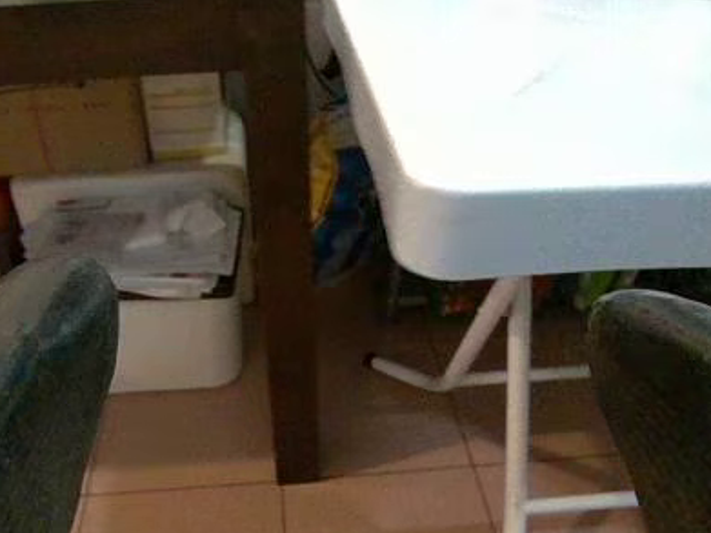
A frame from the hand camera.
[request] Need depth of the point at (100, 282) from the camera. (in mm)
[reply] 90 millimetres
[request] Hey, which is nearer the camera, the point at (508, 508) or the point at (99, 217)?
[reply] the point at (508, 508)
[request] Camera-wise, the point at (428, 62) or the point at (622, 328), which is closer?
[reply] the point at (622, 328)
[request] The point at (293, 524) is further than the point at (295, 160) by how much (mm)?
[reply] 239 millimetres
